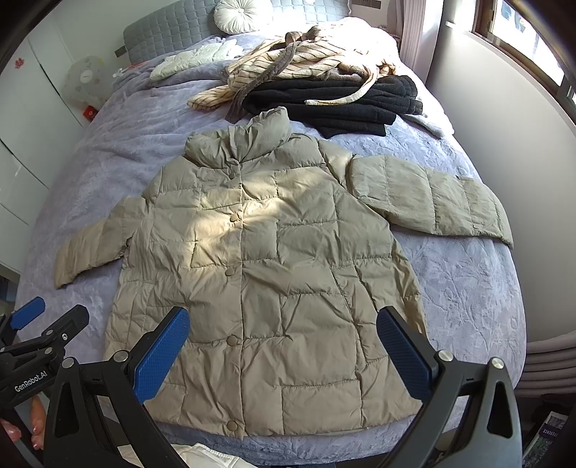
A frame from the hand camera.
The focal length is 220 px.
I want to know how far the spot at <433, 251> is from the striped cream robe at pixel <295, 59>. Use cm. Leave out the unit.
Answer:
54.0
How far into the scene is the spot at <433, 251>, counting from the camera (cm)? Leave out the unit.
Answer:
33.1
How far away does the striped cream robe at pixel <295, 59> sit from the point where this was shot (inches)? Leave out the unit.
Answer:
16.3
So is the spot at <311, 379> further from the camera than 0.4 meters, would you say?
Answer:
No.
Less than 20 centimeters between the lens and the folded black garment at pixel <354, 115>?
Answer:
No.
